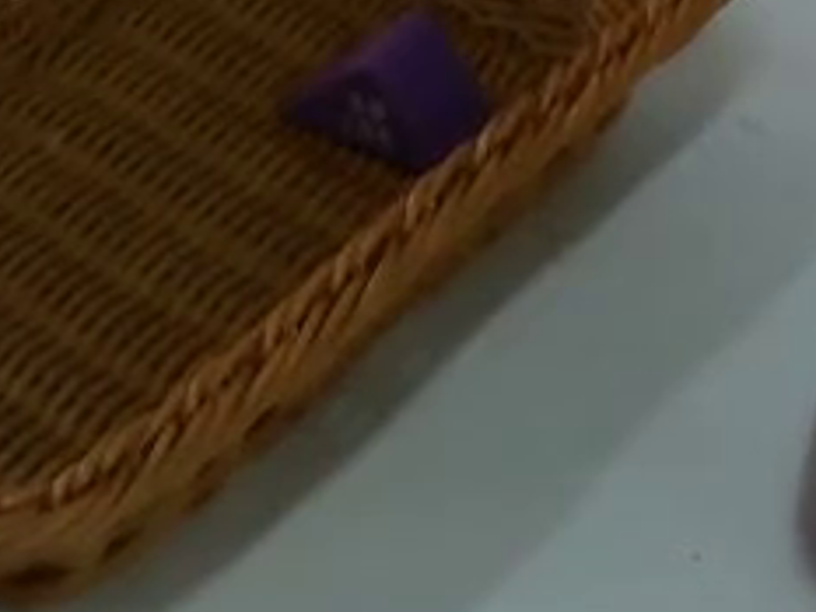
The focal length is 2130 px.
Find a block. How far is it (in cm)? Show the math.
Location: (400, 99)
Edges: (344, 141), (462, 59)
Size in the image = √((462 - 344)² + (141 - 59)²) = 144 px
True size ≈ 3.8 cm
Distance = focal length × true size / size in the image = 2130 × 3.8 / 144 = 56.2 cm
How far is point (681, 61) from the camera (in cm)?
61.5
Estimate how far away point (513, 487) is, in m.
0.508
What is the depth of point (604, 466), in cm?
51.2
